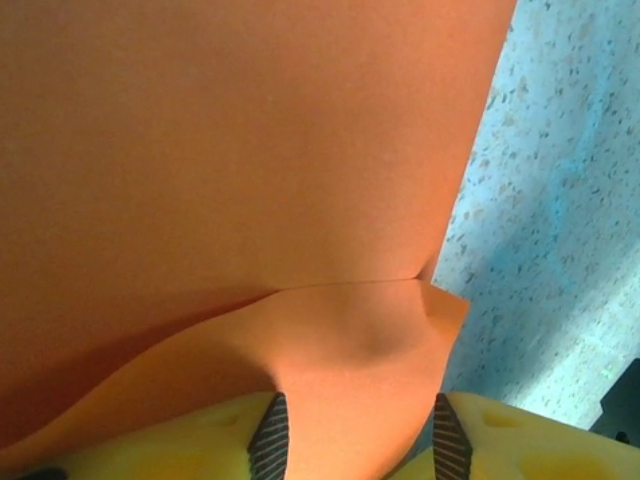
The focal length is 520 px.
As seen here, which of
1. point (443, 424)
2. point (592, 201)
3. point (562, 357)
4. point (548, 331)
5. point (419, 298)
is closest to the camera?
point (443, 424)

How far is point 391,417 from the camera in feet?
0.406

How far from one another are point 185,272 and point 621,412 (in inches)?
5.37

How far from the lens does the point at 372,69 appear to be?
0.254 feet

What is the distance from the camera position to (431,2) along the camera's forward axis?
0.079m

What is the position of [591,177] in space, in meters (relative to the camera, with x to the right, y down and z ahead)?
(0.082, -0.019, 0.152)

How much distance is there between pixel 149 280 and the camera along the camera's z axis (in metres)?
0.069

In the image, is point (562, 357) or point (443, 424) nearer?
point (443, 424)

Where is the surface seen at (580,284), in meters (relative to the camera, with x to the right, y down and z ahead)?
(0.097, 0.017, 0.189)

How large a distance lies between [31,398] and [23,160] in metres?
0.031

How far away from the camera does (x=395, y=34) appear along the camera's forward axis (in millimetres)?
77

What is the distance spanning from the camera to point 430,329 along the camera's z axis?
11.8 centimetres

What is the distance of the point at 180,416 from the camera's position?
0.262 feet

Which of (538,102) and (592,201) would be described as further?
(592,201)

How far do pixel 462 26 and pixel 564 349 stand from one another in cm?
16.5

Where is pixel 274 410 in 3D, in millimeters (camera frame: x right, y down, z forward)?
(-7, 27, 85)

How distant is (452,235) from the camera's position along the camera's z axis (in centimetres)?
11.2

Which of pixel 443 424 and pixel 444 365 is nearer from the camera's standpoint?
pixel 443 424

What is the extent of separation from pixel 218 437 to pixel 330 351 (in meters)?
0.032

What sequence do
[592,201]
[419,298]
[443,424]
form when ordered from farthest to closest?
[592,201] > [419,298] > [443,424]

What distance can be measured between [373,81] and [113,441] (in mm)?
63

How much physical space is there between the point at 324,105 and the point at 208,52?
0.067 ft

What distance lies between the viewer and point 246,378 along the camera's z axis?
0.088 meters
